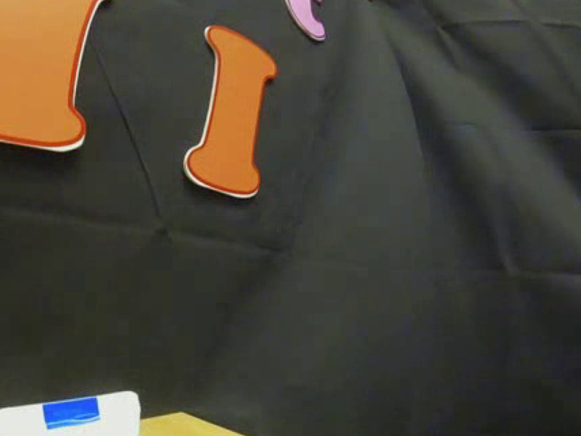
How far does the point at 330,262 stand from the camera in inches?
36.99

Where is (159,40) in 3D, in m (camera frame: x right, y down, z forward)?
(-0.150, -0.299, 0.572)

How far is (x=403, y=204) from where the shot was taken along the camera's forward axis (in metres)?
1.114

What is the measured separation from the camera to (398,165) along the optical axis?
1.132 meters

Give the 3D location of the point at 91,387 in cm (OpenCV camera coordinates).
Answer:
(-24.3, 24.2, 46.2)

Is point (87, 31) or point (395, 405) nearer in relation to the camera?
point (87, 31)

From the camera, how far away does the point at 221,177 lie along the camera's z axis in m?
0.650

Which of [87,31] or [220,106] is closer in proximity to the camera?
[87,31]

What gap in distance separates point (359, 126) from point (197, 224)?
0.606 metres

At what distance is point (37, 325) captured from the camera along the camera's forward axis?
0.403m

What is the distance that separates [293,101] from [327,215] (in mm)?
269

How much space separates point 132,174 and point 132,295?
0.582 ft

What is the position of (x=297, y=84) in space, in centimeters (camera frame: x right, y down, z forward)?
(4.2, -31.3, 88.5)

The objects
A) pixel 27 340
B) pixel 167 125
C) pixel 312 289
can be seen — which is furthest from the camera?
pixel 312 289

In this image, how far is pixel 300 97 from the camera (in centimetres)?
88.5

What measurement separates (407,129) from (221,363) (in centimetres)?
87.9

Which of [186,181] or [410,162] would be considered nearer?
[186,181]

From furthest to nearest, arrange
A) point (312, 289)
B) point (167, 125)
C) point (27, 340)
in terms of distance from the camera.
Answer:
1. point (312, 289)
2. point (167, 125)
3. point (27, 340)

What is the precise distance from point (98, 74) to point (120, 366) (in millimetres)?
431

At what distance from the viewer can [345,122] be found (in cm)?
103.9

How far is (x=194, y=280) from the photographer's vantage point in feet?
2.004

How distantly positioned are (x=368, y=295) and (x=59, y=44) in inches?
34.42

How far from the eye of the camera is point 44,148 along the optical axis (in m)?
0.416
